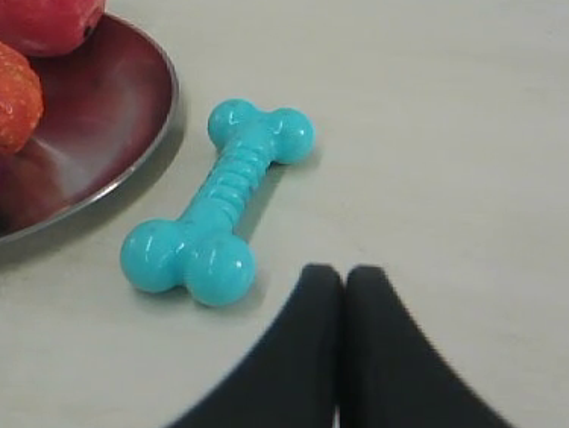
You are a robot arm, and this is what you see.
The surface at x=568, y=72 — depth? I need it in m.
0.491 meters.
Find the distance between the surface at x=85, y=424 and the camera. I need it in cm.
29.9 centimeters.
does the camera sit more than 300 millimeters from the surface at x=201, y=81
Yes.
